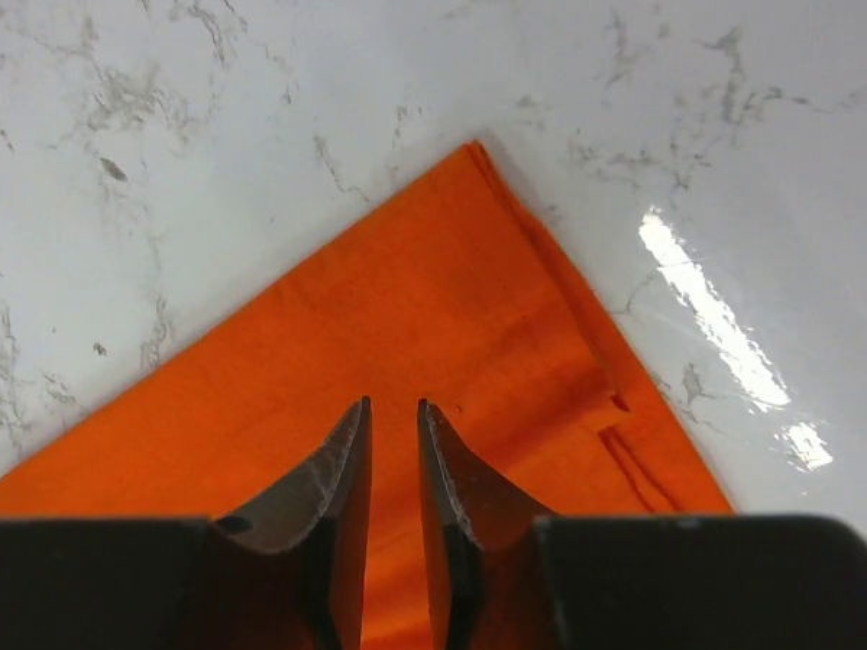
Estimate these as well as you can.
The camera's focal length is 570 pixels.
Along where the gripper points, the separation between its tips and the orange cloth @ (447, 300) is 51 millimeters.
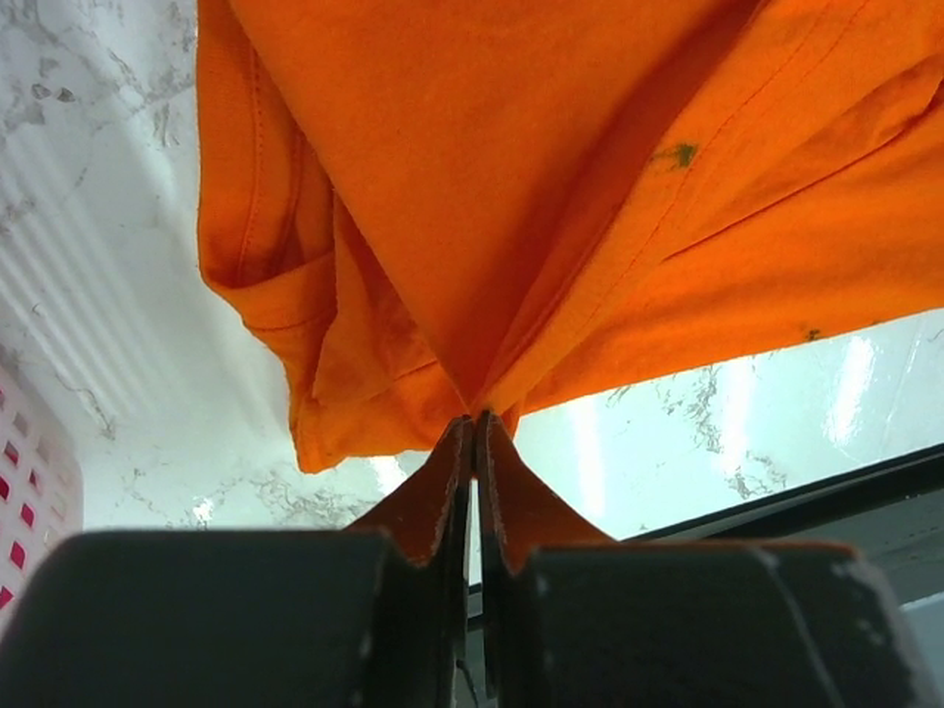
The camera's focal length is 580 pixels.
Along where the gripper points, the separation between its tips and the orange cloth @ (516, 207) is 55 millimeters.
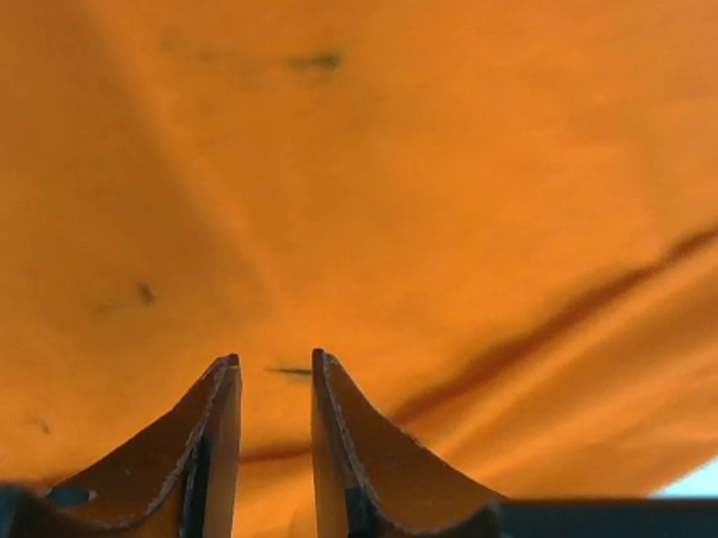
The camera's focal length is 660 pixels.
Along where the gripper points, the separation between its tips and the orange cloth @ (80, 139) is 28 millimeters.
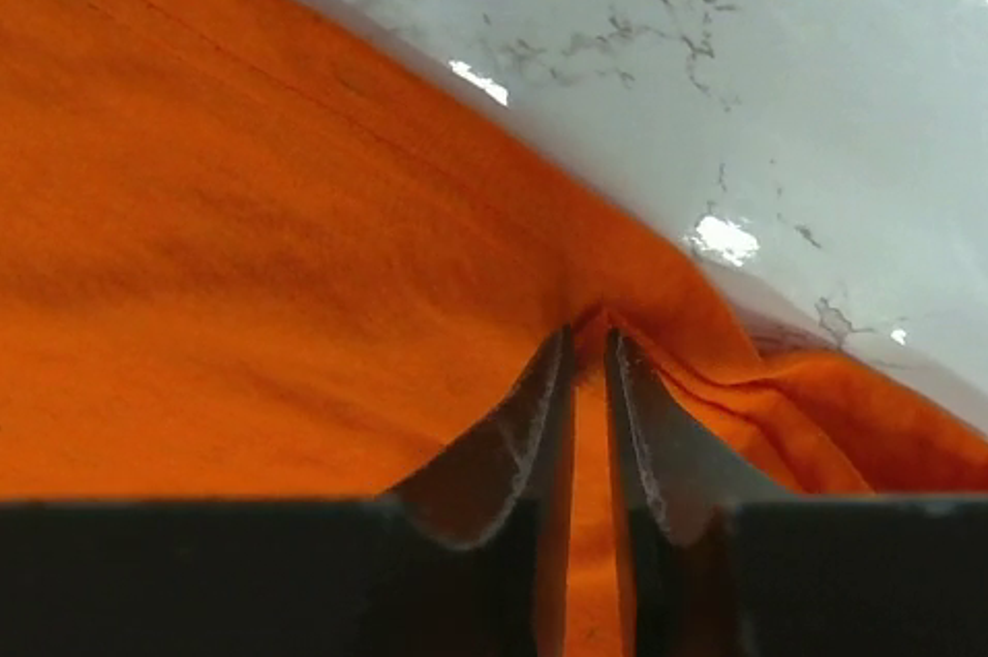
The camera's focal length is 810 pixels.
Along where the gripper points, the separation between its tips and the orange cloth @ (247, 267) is 16 millimeters.
